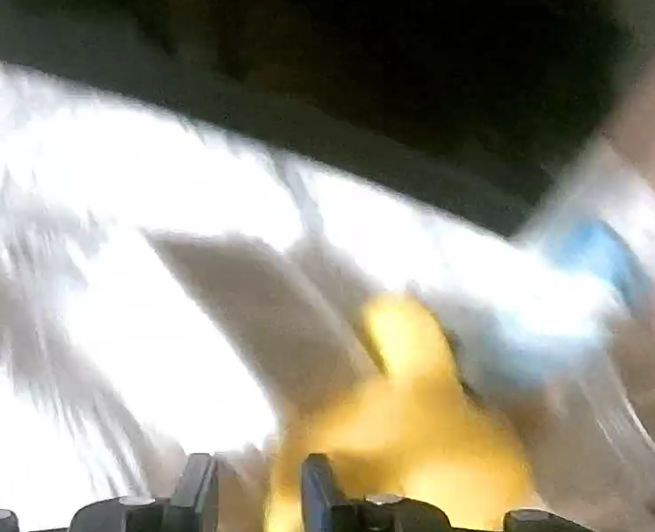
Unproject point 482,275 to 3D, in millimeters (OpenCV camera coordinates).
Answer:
(84, 4, 351)

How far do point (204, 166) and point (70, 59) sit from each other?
0.307 feet

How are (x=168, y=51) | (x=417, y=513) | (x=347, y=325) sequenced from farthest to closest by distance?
1. (x=347, y=325)
2. (x=168, y=51)
3. (x=417, y=513)

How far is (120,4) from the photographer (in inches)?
6.87

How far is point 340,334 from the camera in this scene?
27.6cm

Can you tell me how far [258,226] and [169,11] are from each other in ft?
0.388

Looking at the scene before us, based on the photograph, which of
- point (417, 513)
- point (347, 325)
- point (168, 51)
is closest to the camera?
point (417, 513)

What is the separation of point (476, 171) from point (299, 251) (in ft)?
0.286

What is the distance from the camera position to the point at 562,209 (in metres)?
0.391

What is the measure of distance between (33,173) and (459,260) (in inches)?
8.35

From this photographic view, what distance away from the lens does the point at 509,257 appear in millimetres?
366

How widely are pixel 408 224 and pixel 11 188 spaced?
0.186 meters

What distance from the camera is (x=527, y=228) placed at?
0.897ft

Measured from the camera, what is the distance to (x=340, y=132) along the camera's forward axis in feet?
0.728

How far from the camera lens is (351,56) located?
0.667ft

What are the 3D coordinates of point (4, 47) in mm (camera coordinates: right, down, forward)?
(-94, -67, 173)

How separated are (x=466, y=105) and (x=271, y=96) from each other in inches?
2.69

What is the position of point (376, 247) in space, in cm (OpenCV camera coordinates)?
(2.3, -0.9, 31.4)

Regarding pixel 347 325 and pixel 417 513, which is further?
pixel 347 325

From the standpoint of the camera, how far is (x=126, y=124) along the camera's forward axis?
25.0cm

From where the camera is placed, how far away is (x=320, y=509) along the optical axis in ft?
0.338
